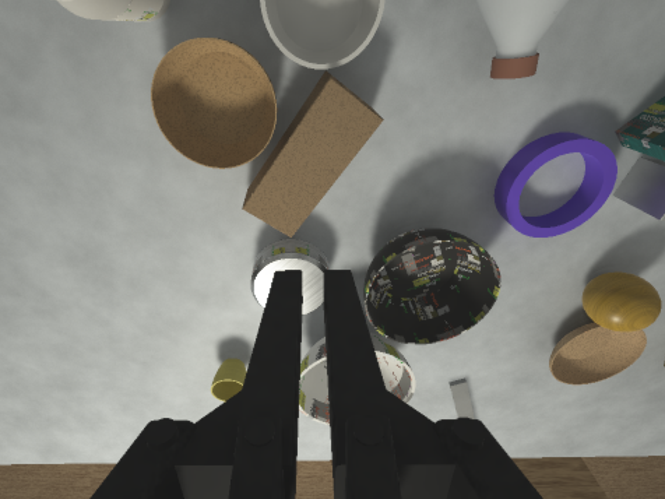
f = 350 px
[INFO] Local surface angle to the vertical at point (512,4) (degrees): 39
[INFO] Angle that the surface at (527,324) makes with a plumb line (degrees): 90
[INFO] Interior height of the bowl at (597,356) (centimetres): 2
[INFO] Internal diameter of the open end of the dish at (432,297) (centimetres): 13
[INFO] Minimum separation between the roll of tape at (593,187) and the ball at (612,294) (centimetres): 9
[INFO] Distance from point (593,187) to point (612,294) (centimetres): 12
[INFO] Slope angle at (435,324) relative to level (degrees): 76
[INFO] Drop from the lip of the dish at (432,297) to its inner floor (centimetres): 5
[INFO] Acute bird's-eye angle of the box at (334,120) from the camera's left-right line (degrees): 52
